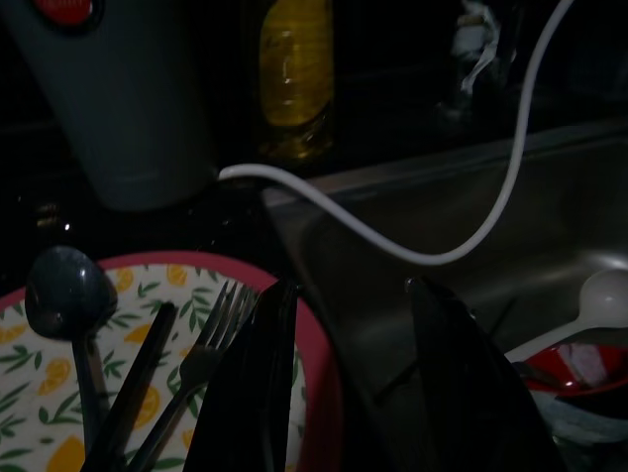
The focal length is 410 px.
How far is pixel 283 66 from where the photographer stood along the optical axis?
36.7 cm

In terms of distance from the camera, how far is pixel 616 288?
47.8 centimetres

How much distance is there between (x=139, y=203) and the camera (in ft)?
1.029

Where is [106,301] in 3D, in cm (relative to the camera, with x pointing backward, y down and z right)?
(-21.7, 3.6, -11.4)

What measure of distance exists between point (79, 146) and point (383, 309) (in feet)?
1.153

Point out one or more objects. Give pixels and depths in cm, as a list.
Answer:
- dark spoon (69, 296): 21.1 cm
- metal fork (210, 332): 20.1 cm
- dark stick-like utensil (137, 380): 17.5 cm

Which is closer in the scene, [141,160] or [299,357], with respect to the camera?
[299,357]

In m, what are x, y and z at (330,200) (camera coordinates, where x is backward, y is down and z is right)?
(-0.370, -0.032, 0.015)

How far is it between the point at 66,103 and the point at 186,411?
0.734 feet

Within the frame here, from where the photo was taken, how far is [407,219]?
0.435m

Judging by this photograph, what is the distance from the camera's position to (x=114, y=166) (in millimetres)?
295

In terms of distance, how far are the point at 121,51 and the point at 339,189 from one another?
21.6 cm

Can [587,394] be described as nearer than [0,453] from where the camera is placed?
No

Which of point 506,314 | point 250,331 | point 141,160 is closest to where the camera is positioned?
point 250,331

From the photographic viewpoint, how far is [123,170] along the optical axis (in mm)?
298

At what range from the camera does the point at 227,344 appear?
0.195 metres

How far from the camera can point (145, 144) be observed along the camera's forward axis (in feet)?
0.956

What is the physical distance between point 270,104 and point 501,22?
23.6cm
